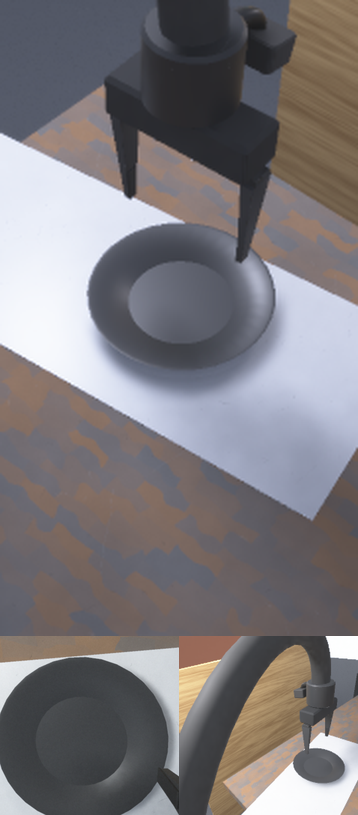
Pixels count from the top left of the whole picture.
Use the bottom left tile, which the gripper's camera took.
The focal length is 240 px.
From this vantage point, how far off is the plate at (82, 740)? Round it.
0.23 m
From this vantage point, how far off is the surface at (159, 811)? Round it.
0.25 m
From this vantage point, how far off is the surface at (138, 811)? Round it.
0.25 m
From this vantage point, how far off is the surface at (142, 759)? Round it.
0.23 m
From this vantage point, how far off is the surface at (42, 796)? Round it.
0.24 m
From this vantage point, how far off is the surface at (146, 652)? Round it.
0.22 m
